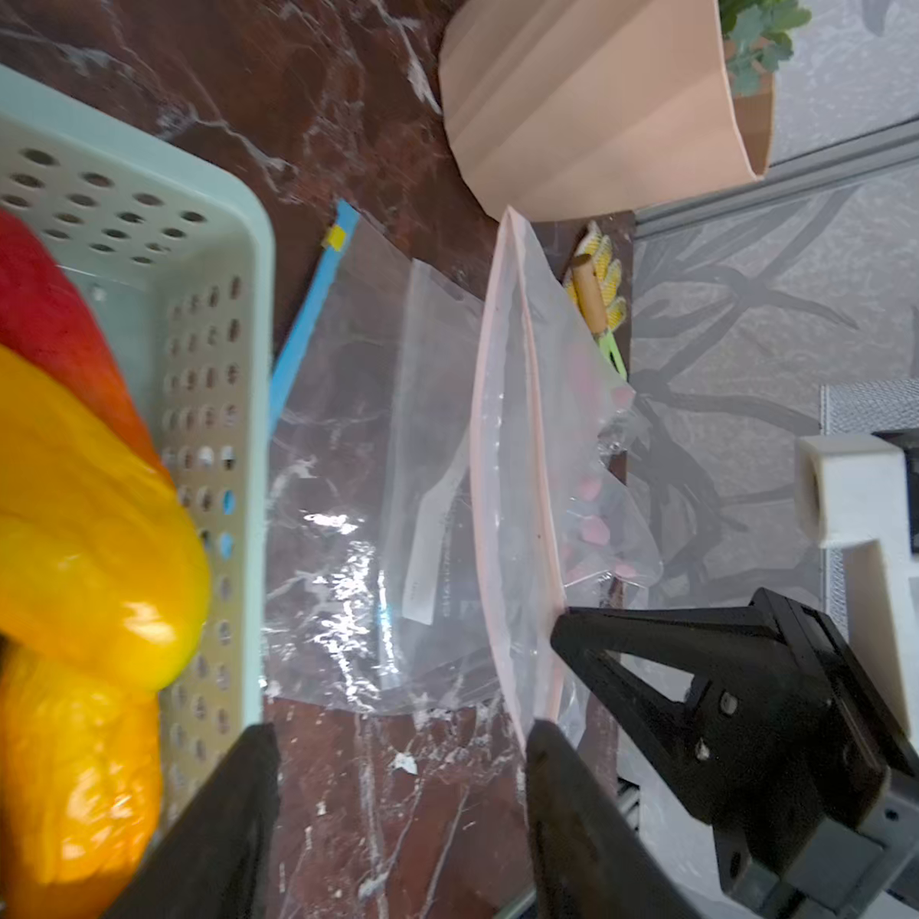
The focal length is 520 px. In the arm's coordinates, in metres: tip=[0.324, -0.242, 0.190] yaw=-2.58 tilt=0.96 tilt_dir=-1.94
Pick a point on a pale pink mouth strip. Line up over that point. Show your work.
Pale pink mouth strip: pixel (482, 485)
Spot straight below the gripper: (179, 648)
Error right in the picture ≈ 0.112 m
Error up in the picture ≈ 0.044 m
Picture right, in the arm's axes = (cos(yaw), sin(yaw)) = (cos(-2.58), sin(-2.58)) = (-0.846, -0.533)
Picture up, in the arm's axes = (-sin(yaw), cos(yaw)) = (0.533, -0.846)
Move = error right * picture right + error up * picture up = 0.112 * (-0.846, -0.533) + 0.044 * (0.533, -0.846) = (-0.071, -0.097) m
Target = tip + move = (0.324, -0.242) + (-0.071, -0.097) = (0.253, -0.339) m
Length of the move = sqrt((-0.071)^2 + (-0.097)^2) = 0.120 m
Lined up already (within 0.02 m)? 0.120 >= 0.02, so no
